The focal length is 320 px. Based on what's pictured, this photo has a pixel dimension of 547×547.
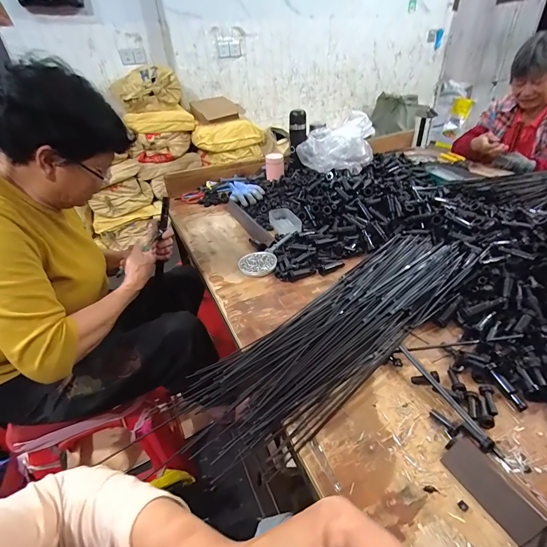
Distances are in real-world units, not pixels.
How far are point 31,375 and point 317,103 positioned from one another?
2587mm

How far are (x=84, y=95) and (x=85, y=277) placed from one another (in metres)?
0.368

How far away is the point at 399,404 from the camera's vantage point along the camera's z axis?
449 millimetres

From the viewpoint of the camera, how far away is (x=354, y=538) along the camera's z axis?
16.7cm

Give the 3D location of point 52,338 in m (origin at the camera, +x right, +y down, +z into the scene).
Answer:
(-0.374, 0.110, 0.541)

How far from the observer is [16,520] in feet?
0.838

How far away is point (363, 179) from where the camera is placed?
0.908 meters

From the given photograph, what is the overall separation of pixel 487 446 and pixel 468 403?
0.060 meters

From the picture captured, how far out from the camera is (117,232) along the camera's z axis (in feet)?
7.009

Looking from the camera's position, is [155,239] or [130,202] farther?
[130,202]

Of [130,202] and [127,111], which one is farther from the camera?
[130,202]

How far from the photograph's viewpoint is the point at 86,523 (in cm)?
27.7

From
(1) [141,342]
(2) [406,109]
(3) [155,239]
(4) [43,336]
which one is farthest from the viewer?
(2) [406,109]

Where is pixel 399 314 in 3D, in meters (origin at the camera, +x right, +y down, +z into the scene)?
(0.211, 0.069, 0.536)

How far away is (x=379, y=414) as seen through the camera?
0.439 meters

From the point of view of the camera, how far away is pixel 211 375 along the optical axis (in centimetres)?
49.5

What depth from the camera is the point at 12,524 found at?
0.251m

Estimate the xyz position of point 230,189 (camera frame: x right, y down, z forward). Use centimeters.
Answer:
(-14.5, -28.6, 108.5)

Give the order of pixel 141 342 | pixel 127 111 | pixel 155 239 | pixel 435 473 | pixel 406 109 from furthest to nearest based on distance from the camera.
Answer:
pixel 406 109
pixel 127 111
pixel 155 239
pixel 141 342
pixel 435 473

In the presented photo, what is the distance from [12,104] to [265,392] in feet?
2.094

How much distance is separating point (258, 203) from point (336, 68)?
2.102m

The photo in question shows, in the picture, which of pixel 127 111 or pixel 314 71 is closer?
pixel 127 111

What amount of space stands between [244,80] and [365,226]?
80.72 inches
